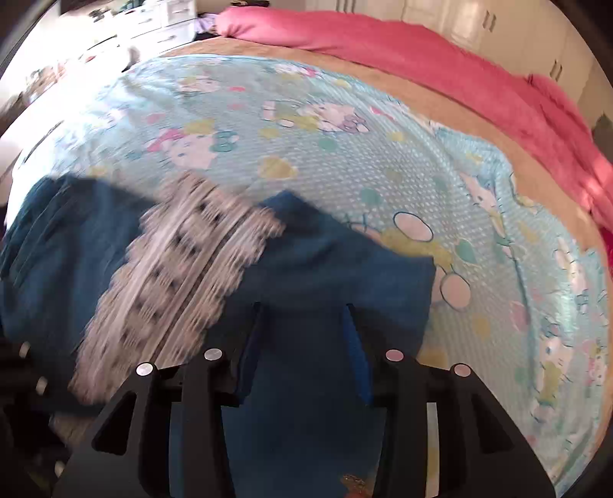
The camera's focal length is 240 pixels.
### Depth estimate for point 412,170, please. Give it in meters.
It's about 0.205 m away.

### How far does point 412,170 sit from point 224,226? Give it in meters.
approx 0.185 m

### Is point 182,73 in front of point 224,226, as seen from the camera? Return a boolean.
False

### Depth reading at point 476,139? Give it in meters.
0.240 m, roughly.

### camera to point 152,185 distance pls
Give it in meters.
0.174 m.

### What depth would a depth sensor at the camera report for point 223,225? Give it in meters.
Around 0.118 m.

